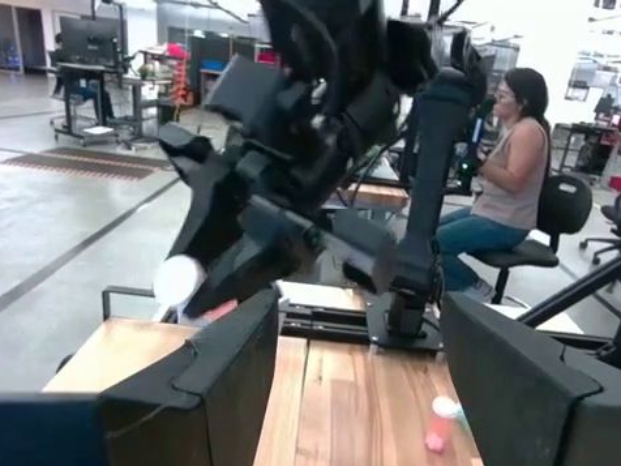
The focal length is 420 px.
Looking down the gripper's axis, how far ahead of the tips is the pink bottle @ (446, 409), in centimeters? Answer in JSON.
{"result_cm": 28.4}

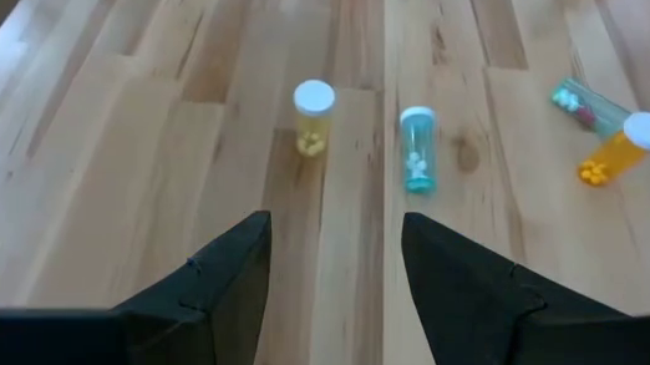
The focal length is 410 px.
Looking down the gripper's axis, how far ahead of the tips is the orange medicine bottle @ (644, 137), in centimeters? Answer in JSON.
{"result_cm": 15.1}

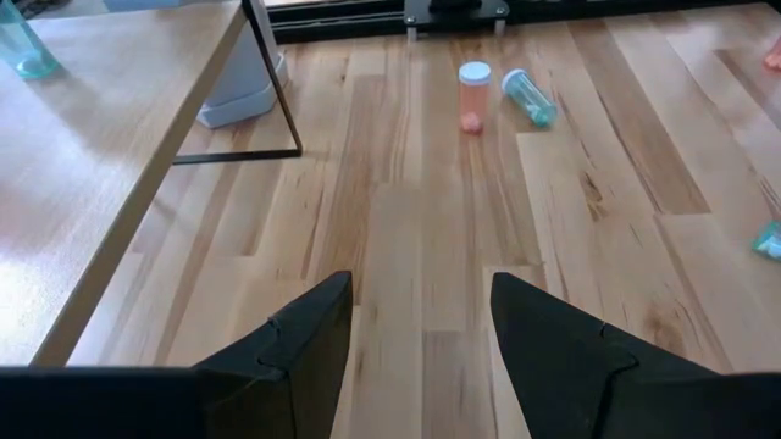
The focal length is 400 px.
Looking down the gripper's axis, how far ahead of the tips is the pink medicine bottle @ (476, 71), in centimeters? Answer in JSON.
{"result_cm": 26.4}

